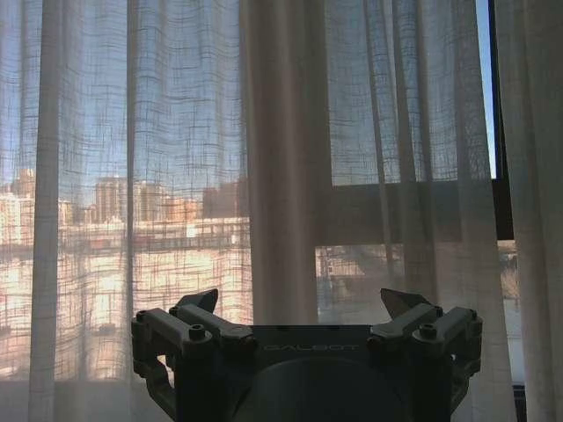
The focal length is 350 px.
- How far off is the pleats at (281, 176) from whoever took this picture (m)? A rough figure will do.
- 3.51 m.
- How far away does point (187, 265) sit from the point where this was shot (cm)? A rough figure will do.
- 363 cm.
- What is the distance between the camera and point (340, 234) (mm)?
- 3533 mm.
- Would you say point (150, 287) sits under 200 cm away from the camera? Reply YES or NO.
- NO.
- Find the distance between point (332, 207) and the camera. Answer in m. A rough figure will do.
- 3.51 m.
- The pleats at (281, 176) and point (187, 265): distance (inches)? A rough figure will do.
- 51 in.
